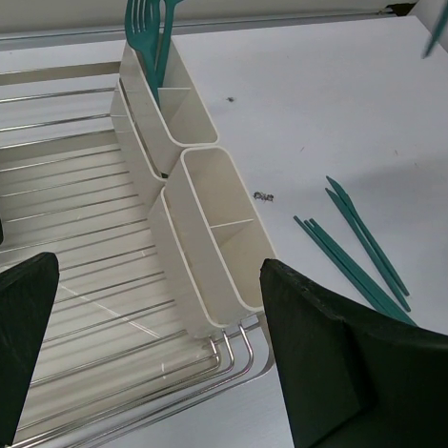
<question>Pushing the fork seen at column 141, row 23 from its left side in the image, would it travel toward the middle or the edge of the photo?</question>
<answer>the middle</answer>
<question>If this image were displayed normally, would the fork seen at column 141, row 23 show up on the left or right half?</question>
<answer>left</answer>
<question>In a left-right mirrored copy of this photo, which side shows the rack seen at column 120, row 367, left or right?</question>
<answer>right</answer>
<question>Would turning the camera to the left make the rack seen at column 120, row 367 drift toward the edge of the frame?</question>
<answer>no</answer>
